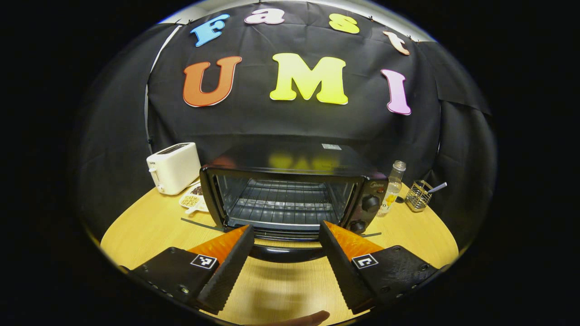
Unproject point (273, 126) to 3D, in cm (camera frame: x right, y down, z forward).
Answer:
(-6.2, -19.3, 60.6)

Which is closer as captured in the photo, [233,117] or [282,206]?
[282,206]

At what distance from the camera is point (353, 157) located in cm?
29.2

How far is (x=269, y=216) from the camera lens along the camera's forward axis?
32.5 cm

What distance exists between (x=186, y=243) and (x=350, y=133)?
29.20 inches

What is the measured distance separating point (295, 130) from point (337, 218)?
450 millimetres

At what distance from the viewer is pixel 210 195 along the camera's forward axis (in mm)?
245

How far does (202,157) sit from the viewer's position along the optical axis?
0.63 metres

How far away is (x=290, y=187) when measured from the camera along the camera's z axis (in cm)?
45.6

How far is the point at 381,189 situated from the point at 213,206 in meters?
0.32

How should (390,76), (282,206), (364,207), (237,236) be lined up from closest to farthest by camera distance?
(237,236), (364,207), (282,206), (390,76)

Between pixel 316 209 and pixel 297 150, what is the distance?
176 mm

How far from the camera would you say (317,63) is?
0.50 meters

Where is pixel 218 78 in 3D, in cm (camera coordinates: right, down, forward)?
(-32.3, -45.8, 50.0)

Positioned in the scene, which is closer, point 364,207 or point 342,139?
point 364,207

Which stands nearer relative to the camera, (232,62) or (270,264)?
(270,264)

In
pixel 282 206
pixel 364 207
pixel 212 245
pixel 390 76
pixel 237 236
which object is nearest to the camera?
pixel 212 245

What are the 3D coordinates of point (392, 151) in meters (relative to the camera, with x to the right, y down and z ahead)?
(0.536, -0.078, 0.605)

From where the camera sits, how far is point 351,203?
0.23 m

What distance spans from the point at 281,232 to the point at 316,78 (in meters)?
0.67

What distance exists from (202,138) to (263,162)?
528 mm

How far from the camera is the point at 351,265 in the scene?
6.1 cm

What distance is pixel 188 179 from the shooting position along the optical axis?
47.1 cm
